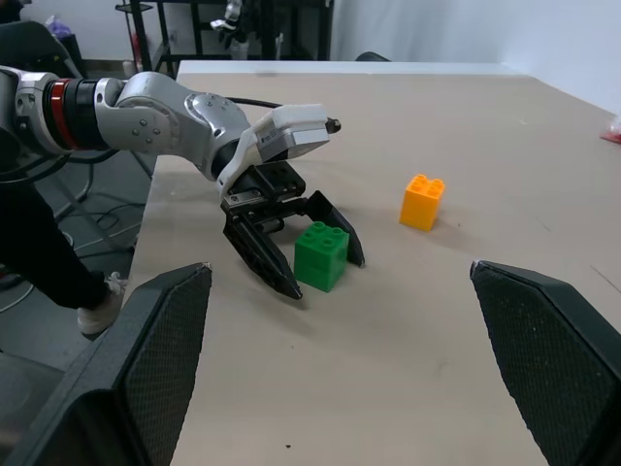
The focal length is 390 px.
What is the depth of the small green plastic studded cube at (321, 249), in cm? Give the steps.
Real size ~ 4.4 cm
Opposite edges: (310, 284), (329, 227)
Size in pixels = sqrt((329 - 310)**2 + (284 - 227)**2) = 60 px
Distance = focal length * real size / size in pixels = 390 * 4.4 / 60 = 28.6 cm
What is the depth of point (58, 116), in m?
0.298
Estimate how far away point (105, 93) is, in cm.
29.4
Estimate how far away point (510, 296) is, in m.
0.083
